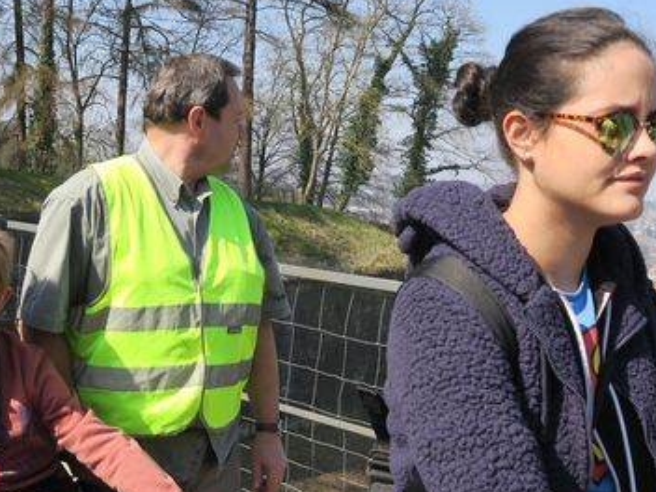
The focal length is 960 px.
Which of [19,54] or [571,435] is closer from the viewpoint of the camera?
[571,435]

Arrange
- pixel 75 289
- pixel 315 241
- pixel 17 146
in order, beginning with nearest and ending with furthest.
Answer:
pixel 75 289 < pixel 17 146 < pixel 315 241

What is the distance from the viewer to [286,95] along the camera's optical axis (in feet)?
95.4

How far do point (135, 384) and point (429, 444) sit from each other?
1574mm

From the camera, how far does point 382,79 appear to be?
3036 cm

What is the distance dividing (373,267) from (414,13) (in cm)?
835

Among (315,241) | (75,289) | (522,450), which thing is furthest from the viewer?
(315,241)

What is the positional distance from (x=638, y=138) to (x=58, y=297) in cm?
170

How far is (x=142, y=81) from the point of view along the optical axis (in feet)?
77.6

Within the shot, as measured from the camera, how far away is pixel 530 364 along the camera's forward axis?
1245mm

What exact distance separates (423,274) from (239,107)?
5.30ft

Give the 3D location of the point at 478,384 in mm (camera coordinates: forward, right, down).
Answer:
(1186, 185, 172)

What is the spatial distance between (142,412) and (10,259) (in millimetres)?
559

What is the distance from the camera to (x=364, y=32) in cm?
2884

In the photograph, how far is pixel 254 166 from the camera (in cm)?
3009

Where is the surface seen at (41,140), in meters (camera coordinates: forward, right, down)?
(22.07, -6.61, -2.43)

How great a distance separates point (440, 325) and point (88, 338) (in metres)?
1.62

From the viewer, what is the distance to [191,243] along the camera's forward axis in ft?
8.86

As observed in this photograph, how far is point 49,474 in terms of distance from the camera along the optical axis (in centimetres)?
257

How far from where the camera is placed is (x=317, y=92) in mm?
29289

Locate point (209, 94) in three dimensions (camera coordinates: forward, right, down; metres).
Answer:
(2.70, -0.33, -0.43)

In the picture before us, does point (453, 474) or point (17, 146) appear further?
point (17, 146)

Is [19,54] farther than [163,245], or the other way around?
[19,54]
